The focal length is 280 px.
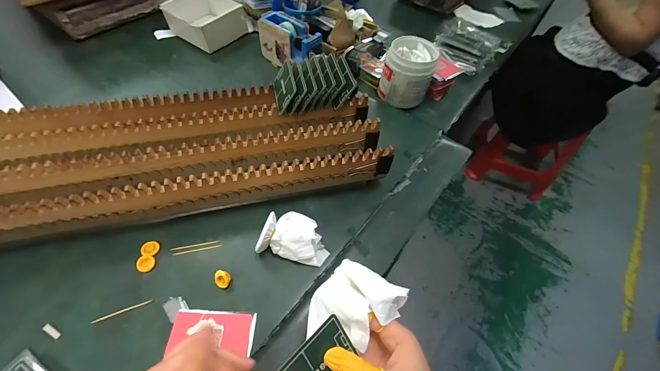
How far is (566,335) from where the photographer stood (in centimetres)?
102.0

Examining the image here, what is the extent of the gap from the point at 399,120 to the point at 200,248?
1.257 ft

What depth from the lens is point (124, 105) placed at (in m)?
0.412

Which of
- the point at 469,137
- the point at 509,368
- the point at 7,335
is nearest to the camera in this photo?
the point at 7,335

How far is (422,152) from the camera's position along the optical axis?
489mm

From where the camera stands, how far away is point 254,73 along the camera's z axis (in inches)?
22.51

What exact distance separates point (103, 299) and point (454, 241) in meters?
1.187

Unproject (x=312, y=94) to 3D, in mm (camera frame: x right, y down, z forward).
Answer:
(-25, -129, 400)

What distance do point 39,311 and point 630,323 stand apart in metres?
1.607

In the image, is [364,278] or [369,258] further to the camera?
[369,258]

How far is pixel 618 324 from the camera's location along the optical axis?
3.344 ft

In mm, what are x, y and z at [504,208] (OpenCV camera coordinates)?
(787, 102, 1281)

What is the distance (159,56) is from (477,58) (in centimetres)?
69.1

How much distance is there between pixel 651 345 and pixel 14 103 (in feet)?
6.055

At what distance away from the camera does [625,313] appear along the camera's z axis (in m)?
1.022

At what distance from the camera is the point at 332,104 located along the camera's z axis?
42.9 centimetres

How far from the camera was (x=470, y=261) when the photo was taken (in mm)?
1168

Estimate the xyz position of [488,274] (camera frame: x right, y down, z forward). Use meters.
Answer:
(0.628, 0.355, 1.126)

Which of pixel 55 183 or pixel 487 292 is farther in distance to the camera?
pixel 487 292

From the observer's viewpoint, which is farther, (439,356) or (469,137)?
(469,137)

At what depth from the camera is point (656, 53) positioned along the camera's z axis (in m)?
0.801

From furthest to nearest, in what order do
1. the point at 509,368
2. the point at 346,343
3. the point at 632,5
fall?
the point at 509,368
the point at 632,5
the point at 346,343

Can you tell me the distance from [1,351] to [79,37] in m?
0.608
